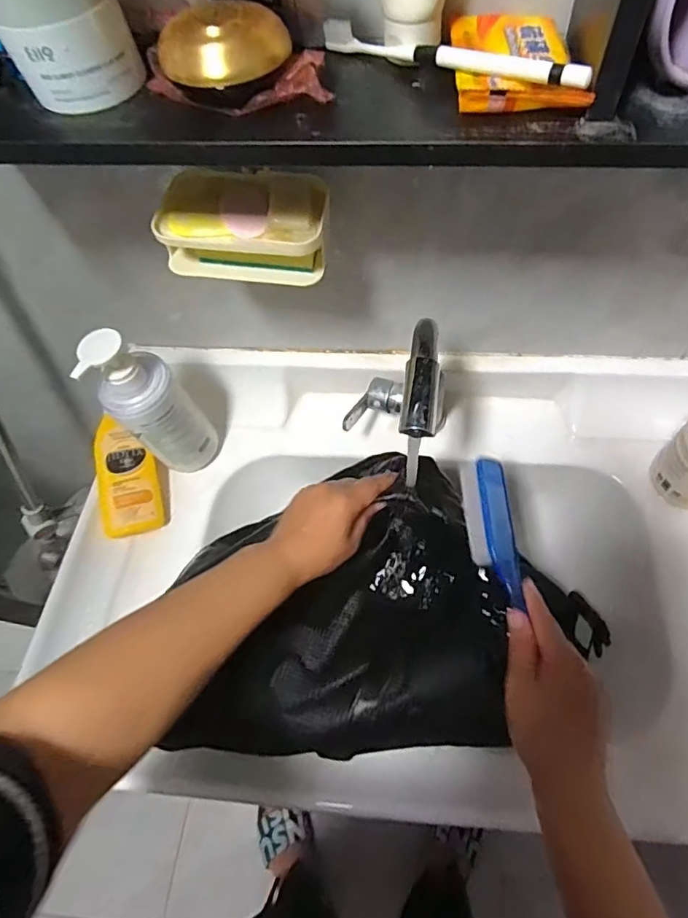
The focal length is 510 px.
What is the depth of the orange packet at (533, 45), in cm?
31.1
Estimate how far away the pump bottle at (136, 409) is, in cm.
58.9
